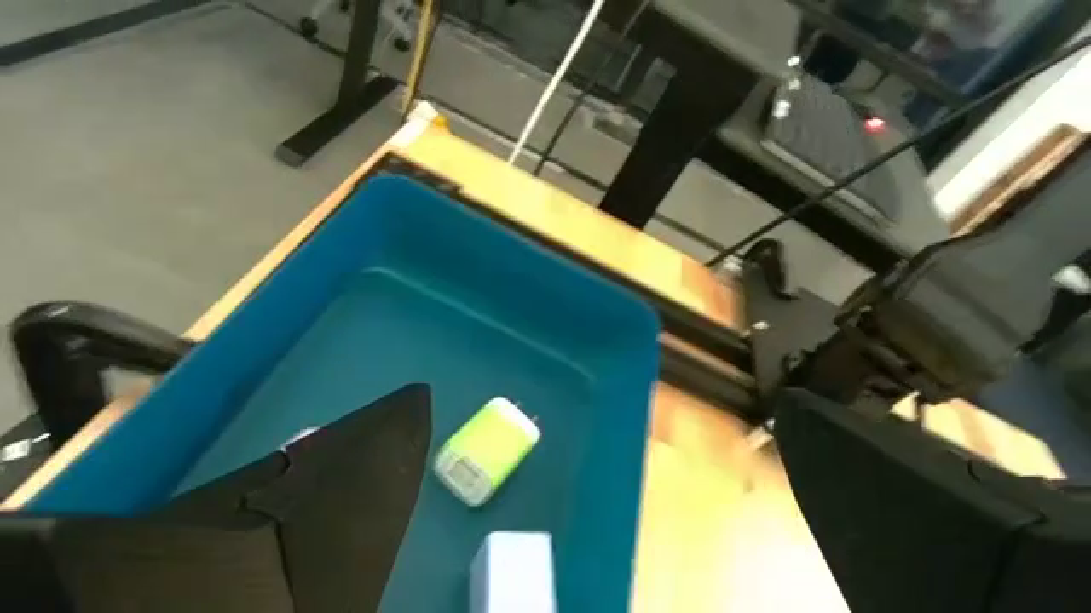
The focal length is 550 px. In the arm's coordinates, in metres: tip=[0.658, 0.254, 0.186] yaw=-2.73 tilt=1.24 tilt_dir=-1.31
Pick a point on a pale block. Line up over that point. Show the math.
Pale block: pixel (510, 571)
Spot straight below the gripper: below the picture
Offset right in the picture: about 0.034 m
Offset up in the picture: about 0.033 m
Picture right, in the arm's axes = (cos(yaw), sin(yaw)) = (cos(-2.73), sin(-2.73)) = (-0.916, -0.400)
Picture up, in the arm's axes = (-sin(yaw), cos(yaw)) = (0.400, -0.916)
Move = offset right * picture right + offset up * picture up = 0.034 * (-0.916, -0.400) + 0.033 * (0.400, -0.916) = (-0.018, -0.044) m
New position = tip + move = (0.658, 0.254) + (-0.018, -0.044) = (0.640, 0.210) m
Length of the move = sqrt((-0.018)^2 + (-0.044)^2) = 0.048 m
Lined up before moving (within 0.02 m)? 0.048 >= 0.02, so no
